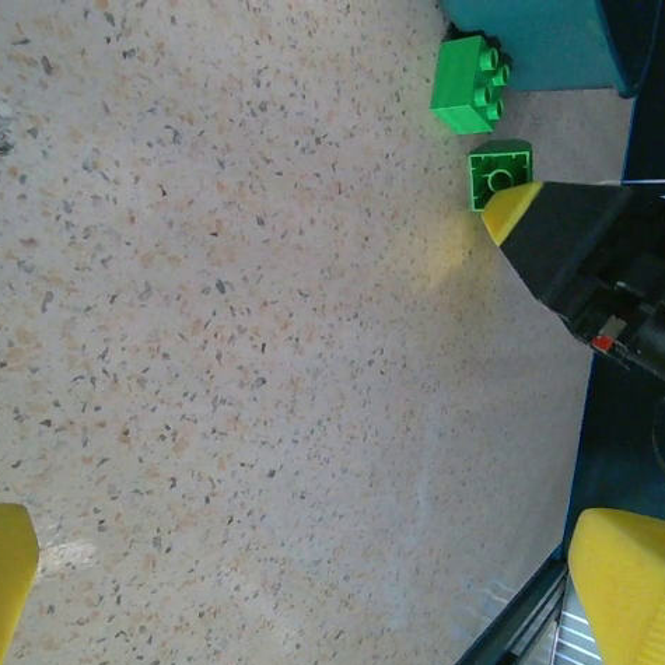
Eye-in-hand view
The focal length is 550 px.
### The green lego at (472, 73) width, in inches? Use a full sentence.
Edge to edge, the green lego at (472, 73) spans 1.3 in.

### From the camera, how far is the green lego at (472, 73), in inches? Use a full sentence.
The range from the camera to the green lego at (472, 73) is 9.4 in.

